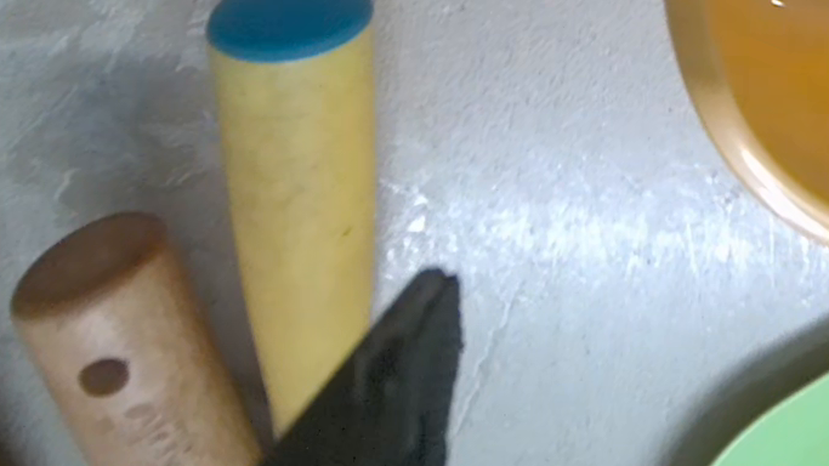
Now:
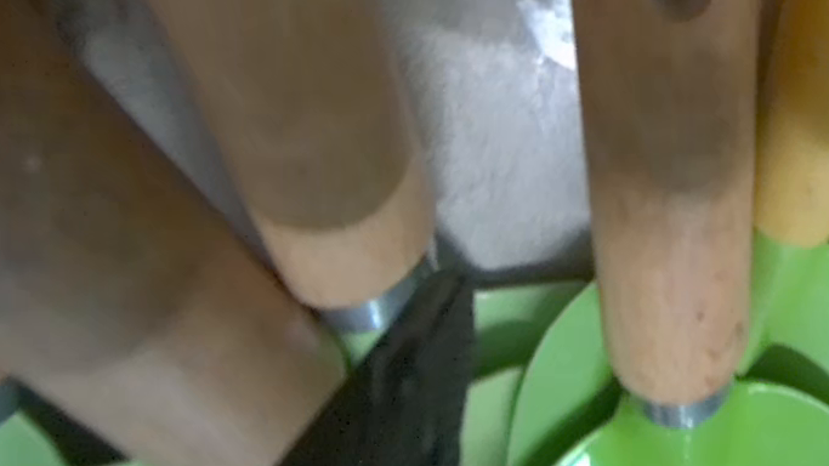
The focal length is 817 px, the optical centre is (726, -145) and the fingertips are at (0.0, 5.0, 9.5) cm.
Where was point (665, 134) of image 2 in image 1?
[128, 465]
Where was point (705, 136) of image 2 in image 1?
[164, 457]
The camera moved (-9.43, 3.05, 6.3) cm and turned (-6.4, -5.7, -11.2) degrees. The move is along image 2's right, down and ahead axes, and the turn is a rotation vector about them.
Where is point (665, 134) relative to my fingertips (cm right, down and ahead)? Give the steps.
In image 1: (128, 465)
Lens distortion: small
With the camera's turn undone = (128, 465) rotated by (6.4, 5.7, 11.2) degrees = (193, 199)
Shift in x = 193 - 665 = -472 px
Pixels from centre = 193 - 726 = -533 px
Depth = (focal length * move right - pixels from centre * move ahead) / shift = (817 * (-9.43) - (-533) * 6.3) / (-472) = (-7704.31 - (-3357.9)) / (-472) = -4346.41 / (-472) = 9.2 cm
Right of the camera: about -0.7 cm
Down from the camera: about 2.9 cm
From the fingertips = (right, down, depth) - fingertips = (-0.7, 2.9, 9.2) - (0.0, 5.0, 9.5) = (-0.7, -2.1, -0.3) cm
Between the fingers? no
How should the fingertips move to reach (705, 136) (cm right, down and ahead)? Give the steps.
In image 1: (164, 457)
Lens distortion: small
With the camera's turn undone = (164, 457) rotated by (6.4, 5.7, 11.2) degrees = (223, 200)
Shift in x = 223 - 705 = -482 px
Pixels from centre = 223 - 726 = -503 px
Depth = (focal length * move right - pixels from centre * move ahead) / shift = (817 * (-9.43) - (-503) * 6.3) / (-482) = (-7704.31 - (-3168.9)) / (-482) = -4535.41 / (-482) = 9.4 cm
Right of the camera: about -0.2 cm
Down from the camera: about 3.0 cm
From the fingertips = (right, down, depth) - fingertips = (-0.2, 3.0, 9.4) - (0.0, 5.0, 9.5) = (-0.2, -2.0, -0.1) cm
Between the fingers? no
